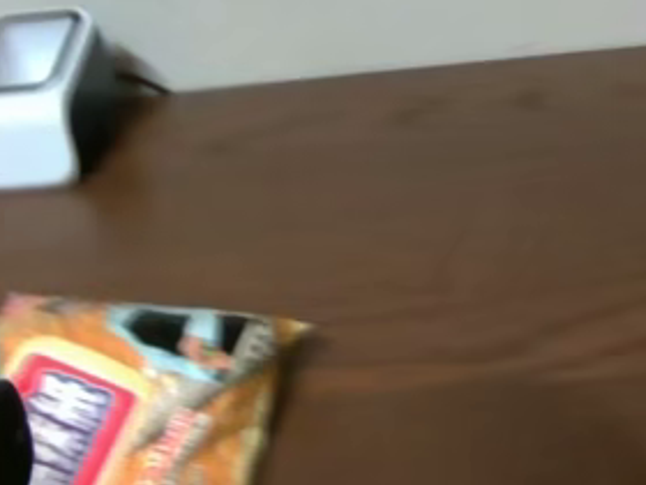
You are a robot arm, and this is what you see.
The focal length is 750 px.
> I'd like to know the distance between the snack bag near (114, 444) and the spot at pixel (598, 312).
212 millimetres.
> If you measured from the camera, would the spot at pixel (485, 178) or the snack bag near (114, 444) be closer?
The snack bag near (114, 444).
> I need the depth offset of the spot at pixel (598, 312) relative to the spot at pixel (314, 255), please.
-72 millimetres.
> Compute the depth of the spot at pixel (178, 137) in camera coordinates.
553 millimetres.
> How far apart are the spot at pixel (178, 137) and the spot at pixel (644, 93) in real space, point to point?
334 millimetres.
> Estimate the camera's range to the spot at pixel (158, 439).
281 millimetres.
